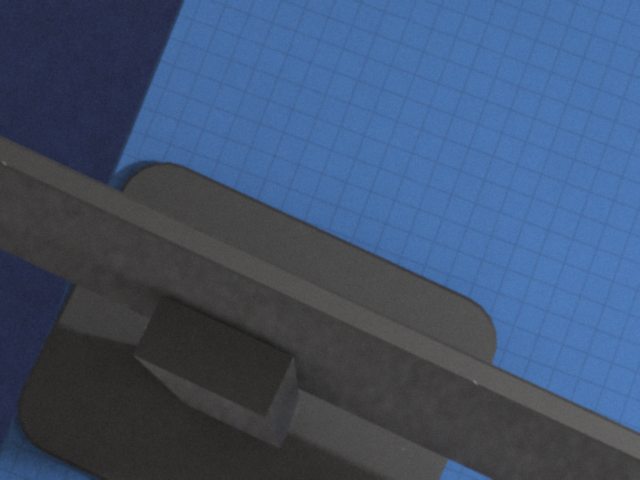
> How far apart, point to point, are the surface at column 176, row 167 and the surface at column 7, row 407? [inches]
34.8 inches.
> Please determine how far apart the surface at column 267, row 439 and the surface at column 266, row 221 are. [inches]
5.1 inches.
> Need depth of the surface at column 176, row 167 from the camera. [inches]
37.3 inches.
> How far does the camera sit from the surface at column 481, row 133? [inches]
37.9 inches.
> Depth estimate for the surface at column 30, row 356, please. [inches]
70.2 inches.
